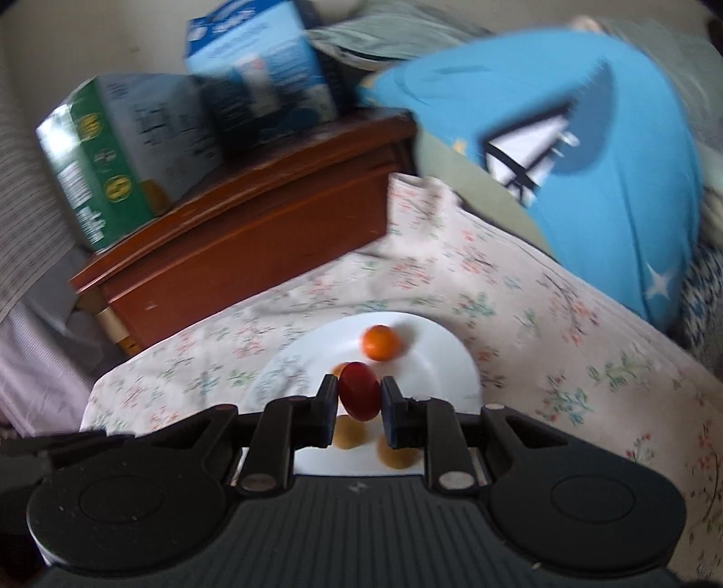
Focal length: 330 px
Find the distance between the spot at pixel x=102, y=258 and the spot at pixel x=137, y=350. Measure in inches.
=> 12.5
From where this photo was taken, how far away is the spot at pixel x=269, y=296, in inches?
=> 16.9
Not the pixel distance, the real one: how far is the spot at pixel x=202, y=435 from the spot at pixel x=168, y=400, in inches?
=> 13.5
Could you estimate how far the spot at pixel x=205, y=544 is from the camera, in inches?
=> 1.5
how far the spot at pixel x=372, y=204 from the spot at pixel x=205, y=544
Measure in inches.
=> 15.6
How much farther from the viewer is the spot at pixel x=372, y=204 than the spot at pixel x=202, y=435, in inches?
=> 12.8
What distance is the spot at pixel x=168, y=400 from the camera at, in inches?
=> 13.6
